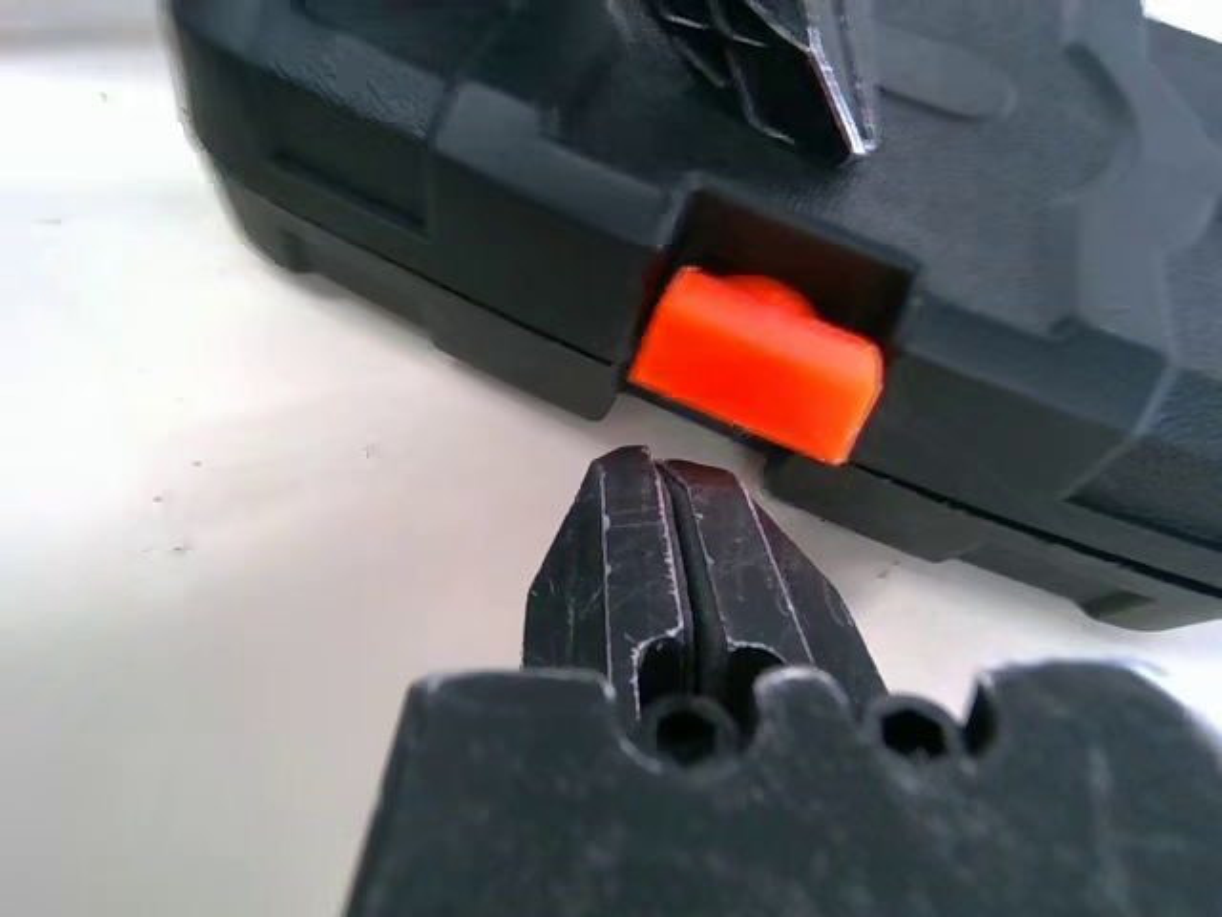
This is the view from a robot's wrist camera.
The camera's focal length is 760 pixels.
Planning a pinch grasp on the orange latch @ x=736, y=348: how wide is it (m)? 0.031 m
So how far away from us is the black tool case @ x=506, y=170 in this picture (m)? 0.113 m
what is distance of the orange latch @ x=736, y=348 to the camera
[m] 0.101 m
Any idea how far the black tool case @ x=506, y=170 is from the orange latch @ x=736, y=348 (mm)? 45 mm
